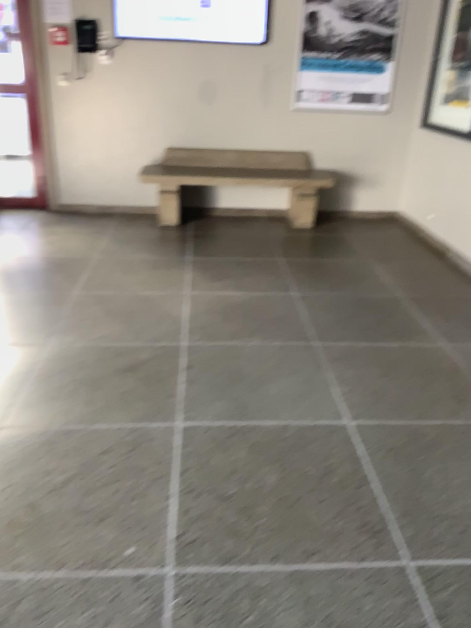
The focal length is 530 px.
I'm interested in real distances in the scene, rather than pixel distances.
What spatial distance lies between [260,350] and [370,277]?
143cm

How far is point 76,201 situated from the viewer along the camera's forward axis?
497cm

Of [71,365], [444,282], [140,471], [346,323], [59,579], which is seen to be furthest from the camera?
[444,282]

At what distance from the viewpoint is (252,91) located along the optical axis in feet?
15.6

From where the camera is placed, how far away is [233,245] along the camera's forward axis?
4305mm

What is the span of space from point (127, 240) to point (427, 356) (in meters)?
2.56

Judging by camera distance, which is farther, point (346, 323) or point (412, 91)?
point (412, 91)

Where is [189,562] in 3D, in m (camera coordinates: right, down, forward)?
(-0.14, 0.72, 1.54)

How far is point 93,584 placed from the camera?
147 centimetres

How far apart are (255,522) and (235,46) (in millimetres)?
4114

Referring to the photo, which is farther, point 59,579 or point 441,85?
point 441,85

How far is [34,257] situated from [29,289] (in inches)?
24.6

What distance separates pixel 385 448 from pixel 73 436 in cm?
119

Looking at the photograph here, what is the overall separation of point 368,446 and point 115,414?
3.32 ft

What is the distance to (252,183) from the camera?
4.56 metres

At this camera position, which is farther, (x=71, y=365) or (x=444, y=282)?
(x=444, y=282)

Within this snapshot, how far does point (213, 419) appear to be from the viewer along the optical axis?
2168 mm

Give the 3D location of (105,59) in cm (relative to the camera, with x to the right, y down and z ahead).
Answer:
(-112, -216, 454)

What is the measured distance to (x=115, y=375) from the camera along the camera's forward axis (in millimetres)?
2438

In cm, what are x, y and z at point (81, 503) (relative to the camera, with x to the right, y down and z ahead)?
(-51, 62, 173)

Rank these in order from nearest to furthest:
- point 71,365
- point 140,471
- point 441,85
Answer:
point 140,471, point 71,365, point 441,85

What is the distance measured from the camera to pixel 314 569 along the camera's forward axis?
1532mm

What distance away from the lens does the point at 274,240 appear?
4.48m
